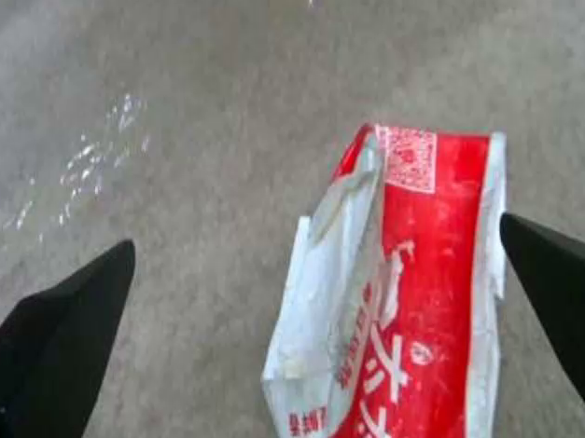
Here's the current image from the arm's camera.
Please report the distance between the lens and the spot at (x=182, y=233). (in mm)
253
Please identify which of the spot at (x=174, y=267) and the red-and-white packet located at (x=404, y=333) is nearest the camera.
red-and-white packet located at (x=404, y=333)
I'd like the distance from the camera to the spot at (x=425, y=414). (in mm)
182
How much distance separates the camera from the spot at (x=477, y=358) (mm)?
189
